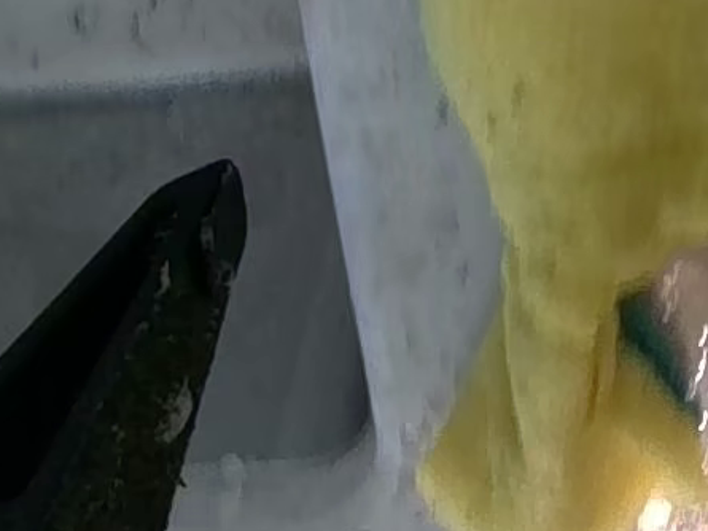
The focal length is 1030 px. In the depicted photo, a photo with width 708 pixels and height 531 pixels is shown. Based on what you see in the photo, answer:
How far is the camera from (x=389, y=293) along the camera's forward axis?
14.8 cm

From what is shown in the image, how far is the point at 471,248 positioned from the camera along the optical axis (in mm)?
143

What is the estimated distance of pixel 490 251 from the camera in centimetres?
14.2

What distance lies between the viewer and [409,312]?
149mm

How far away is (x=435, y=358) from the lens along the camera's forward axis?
0.495ft

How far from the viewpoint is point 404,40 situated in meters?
0.133

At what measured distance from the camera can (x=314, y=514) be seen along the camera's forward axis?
167 mm

